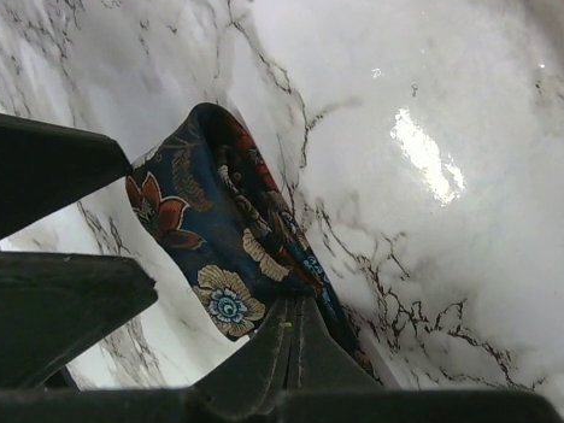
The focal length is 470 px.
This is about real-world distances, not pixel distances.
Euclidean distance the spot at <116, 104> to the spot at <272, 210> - 3.3 in
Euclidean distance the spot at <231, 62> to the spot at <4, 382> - 4.2 in
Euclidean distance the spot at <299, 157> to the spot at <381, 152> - 1.1 in
